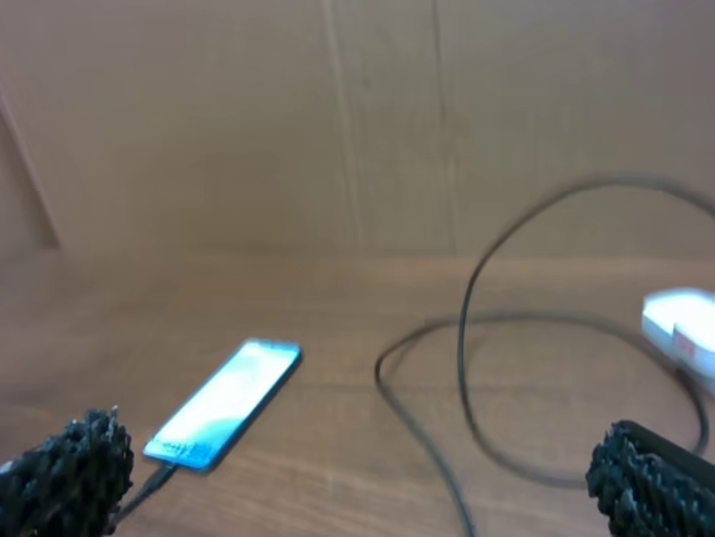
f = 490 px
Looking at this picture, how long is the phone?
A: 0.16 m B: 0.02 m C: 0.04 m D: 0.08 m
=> A: 0.16 m
